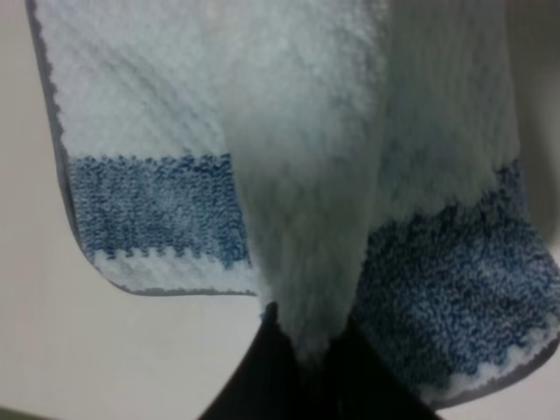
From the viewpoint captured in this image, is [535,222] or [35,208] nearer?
[535,222]

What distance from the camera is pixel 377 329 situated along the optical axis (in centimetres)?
16.8

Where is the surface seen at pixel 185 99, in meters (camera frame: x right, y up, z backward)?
(-0.039, 0.044, -0.207)

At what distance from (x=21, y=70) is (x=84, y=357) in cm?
13.8

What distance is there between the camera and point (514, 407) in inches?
8.34

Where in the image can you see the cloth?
(306, 200)

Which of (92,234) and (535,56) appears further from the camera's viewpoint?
(92,234)

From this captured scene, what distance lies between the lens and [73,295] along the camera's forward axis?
0.257 m

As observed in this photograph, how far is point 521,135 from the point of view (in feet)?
0.605

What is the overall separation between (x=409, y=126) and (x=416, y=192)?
0.022 metres

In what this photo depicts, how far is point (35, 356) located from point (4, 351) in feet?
0.063

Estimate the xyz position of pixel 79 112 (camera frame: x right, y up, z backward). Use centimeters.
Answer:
(-8.6, 4.2, -22.4)

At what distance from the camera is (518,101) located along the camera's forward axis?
7.17 inches

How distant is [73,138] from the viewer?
0.750 ft

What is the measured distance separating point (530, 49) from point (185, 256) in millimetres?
151

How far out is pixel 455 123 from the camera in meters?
0.179

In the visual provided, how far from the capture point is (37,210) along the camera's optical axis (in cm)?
24.8

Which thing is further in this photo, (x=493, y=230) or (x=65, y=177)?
(x=65, y=177)
